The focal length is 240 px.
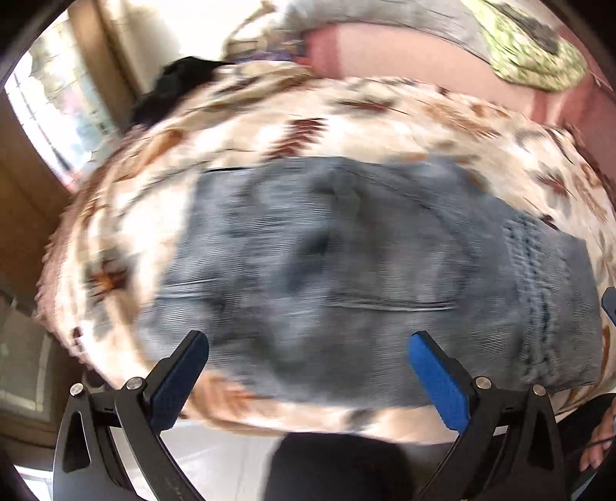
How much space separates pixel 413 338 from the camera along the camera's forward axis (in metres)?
0.10

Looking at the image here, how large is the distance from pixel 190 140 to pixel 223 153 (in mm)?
110

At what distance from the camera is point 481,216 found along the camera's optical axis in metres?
0.19

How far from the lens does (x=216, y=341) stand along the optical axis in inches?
5.24

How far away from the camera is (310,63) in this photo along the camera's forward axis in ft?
1.58

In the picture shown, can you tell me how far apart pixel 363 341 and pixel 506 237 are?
7.64 inches

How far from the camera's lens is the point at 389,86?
0.42 m

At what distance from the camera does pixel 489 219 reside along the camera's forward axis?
0.626 feet

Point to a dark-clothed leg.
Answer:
(330,466)

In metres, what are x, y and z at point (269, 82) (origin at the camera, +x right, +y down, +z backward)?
(-0.087, -0.421, -0.421)

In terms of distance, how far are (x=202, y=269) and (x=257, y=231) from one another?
4.8 centimetres

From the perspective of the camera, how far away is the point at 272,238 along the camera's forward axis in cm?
15.7

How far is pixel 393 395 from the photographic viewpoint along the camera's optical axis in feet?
0.40

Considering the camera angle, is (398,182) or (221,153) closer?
(398,182)

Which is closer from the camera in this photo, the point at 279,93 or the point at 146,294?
the point at 146,294

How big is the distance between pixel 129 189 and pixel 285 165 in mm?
287

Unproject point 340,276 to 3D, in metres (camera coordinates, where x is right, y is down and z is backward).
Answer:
(0.021, 0.008, -0.147)

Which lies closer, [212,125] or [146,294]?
[146,294]
